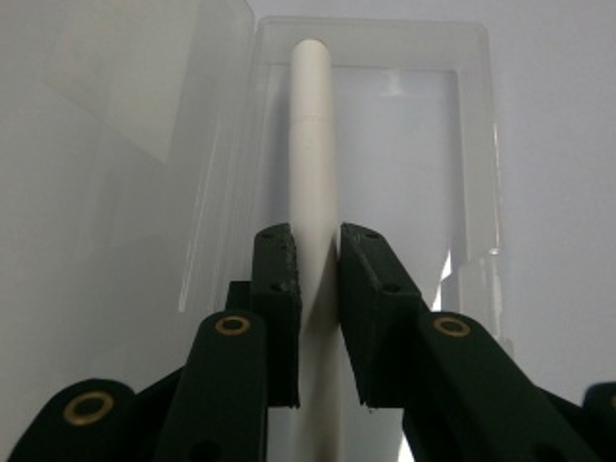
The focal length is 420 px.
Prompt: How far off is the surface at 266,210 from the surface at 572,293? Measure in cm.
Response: 9.3

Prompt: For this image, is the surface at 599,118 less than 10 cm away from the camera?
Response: no

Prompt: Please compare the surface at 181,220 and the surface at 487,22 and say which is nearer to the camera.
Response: surface at 181,220

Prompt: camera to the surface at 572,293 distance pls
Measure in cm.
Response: 12.7

